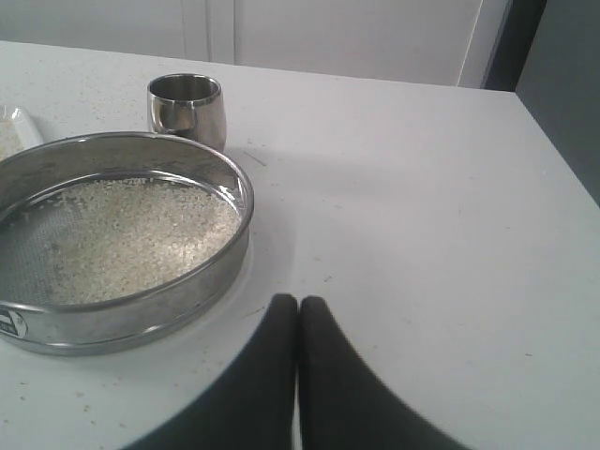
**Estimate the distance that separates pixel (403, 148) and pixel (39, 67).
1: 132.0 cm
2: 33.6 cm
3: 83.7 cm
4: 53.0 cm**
4

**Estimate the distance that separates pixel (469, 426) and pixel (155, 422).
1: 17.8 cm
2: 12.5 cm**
1

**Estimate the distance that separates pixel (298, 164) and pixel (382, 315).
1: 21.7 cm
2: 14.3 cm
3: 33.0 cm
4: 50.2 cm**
1

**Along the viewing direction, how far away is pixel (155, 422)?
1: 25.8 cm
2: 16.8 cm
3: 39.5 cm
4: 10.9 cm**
1

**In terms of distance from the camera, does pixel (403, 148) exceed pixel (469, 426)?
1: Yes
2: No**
1

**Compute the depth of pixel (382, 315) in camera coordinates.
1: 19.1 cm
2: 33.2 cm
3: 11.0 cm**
2

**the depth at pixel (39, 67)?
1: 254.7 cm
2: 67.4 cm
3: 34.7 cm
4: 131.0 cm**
2

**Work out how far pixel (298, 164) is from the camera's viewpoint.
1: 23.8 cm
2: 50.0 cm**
2

